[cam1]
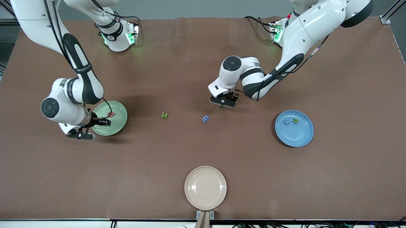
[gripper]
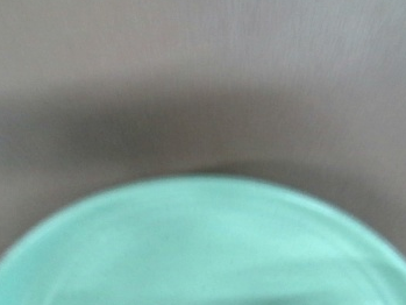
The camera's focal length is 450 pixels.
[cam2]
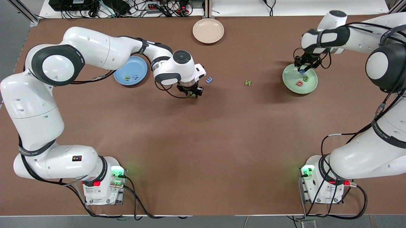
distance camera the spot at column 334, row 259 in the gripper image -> 17 centimetres.
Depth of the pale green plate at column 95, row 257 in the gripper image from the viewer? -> 18 centimetres.
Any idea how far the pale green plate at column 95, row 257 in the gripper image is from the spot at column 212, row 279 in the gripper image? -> 5 centimetres.
